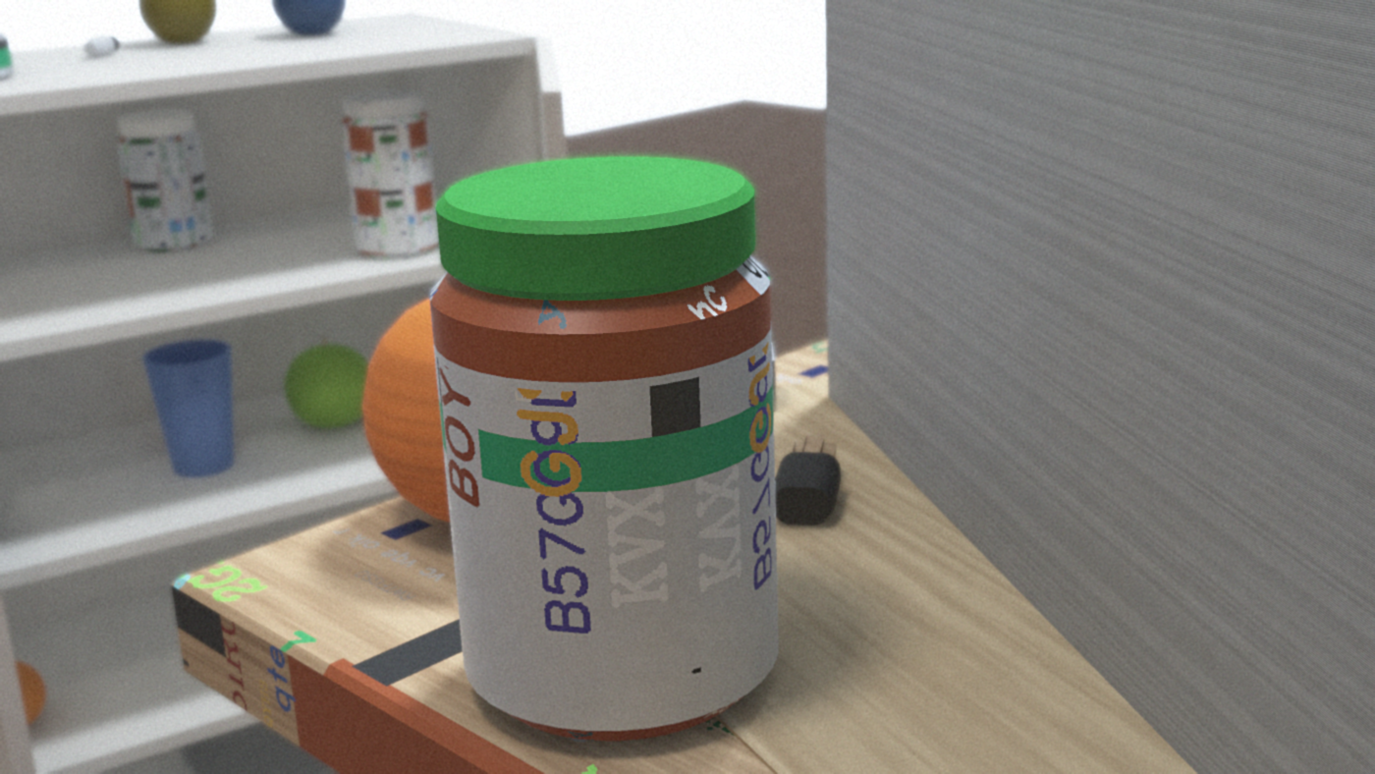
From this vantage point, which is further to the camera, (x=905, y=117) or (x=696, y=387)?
(x=905, y=117)

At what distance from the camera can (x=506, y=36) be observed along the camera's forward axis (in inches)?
54.30

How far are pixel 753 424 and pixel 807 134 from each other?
18.434 ft

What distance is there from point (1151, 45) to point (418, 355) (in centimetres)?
19.4

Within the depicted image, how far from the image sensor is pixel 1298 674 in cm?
27.3

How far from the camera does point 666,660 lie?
32.0cm

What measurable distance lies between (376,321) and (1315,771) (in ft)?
4.81

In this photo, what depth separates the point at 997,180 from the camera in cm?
37.2

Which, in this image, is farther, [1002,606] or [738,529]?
[1002,606]

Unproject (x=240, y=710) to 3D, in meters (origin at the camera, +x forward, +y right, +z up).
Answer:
(1.396, -0.386, -0.279)

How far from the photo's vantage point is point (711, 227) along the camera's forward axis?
0.989 ft

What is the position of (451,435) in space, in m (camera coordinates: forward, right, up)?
(0.322, -0.047, -0.010)

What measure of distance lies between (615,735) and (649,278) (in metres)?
0.10

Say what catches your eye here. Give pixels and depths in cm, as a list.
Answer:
- plug (807,482): 42.3 cm

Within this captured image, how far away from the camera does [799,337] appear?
3.57 meters

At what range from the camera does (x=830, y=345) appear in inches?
20.19

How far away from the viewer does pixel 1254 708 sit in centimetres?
28.9

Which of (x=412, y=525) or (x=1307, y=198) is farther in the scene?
(x=412, y=525)
